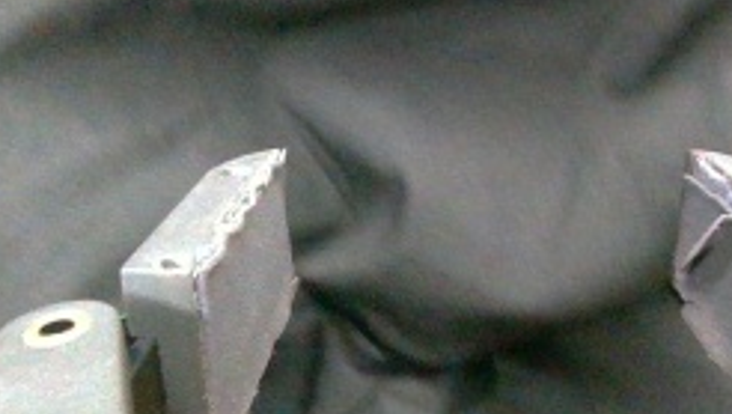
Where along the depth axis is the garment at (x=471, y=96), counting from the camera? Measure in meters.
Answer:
0.100m
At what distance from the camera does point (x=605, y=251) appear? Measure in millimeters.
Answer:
93mm
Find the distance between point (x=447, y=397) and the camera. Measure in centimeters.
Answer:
10.1cm
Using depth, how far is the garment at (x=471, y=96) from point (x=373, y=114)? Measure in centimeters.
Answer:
1.6cm
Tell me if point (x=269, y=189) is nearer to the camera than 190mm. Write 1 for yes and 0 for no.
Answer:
1
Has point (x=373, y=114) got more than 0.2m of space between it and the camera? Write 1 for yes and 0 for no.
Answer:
0
